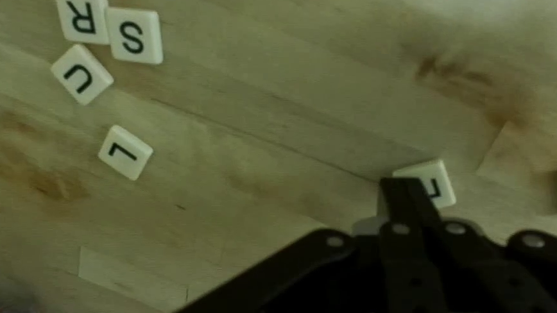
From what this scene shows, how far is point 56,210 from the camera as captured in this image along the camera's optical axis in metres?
0.236

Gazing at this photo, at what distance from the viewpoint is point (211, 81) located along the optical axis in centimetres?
17.9

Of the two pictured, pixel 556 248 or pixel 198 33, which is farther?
pixel 198 33

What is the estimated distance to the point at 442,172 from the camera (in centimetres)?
17.0

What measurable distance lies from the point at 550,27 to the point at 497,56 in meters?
0.017

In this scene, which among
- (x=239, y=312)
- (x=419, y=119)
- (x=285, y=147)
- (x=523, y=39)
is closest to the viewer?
(x=239, y=312)

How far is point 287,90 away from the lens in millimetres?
172

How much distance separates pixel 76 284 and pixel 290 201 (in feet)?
0.456

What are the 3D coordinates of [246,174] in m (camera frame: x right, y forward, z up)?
(-0.013, 0.195, -0.007)

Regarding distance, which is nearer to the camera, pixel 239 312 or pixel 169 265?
pixel 239 312

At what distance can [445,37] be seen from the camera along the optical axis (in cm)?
14.8

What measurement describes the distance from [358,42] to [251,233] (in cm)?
9.7

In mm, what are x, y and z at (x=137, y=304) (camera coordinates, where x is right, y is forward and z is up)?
(-74, 254, -78)

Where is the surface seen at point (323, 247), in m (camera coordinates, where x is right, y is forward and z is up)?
(0.011, 0.116, -0.022)

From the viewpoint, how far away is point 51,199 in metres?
0.233

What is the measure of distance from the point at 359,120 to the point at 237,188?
0.202 ft

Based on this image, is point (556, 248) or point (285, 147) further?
point (285, 147)

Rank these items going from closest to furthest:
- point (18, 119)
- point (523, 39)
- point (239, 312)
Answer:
point (239, 312)
point (523, 39)
point (18, 119)

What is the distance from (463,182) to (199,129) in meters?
0.104

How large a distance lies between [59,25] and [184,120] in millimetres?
57

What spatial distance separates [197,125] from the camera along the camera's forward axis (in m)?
0.190

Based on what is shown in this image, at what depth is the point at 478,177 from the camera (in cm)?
16.7

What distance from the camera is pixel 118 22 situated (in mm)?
174
